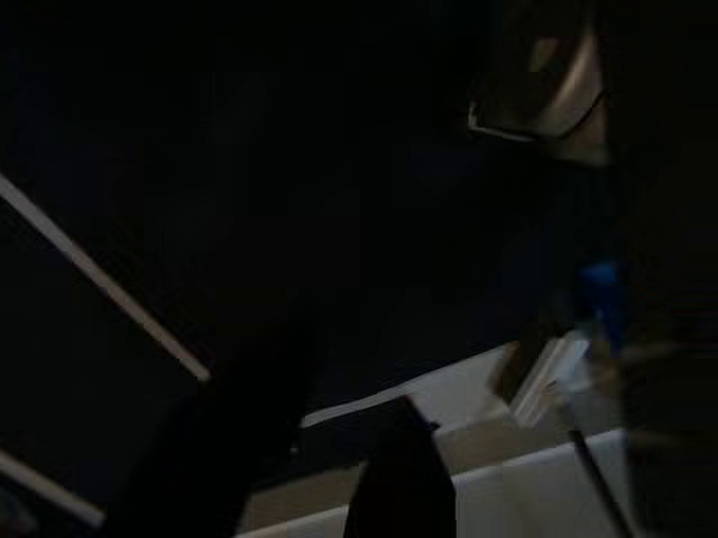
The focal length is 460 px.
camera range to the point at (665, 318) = 3 in.
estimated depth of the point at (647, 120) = 3 in.
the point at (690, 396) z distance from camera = 3 in.
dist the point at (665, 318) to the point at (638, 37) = 2 in.
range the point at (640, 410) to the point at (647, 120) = 2 in.
